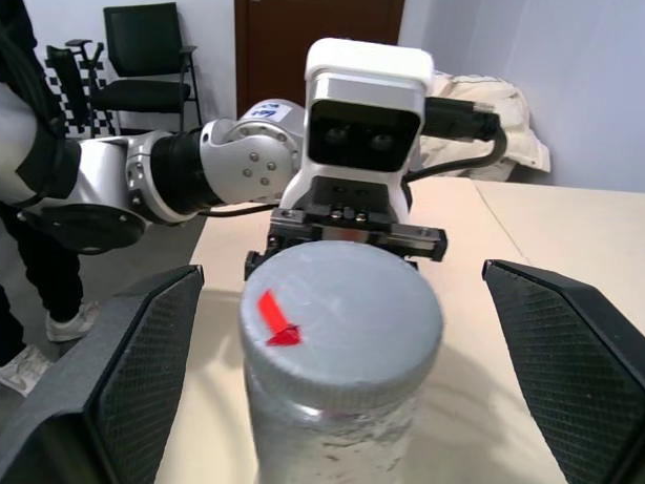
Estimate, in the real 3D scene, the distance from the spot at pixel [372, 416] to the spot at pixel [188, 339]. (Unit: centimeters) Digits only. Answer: 4.5
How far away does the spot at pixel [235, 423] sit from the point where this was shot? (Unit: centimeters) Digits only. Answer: 26.9
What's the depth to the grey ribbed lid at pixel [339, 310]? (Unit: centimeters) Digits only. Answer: 9.9
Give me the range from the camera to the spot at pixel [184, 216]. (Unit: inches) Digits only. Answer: 11.9
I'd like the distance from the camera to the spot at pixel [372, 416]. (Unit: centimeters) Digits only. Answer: 9.3
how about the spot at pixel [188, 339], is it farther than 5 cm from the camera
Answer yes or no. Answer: yes
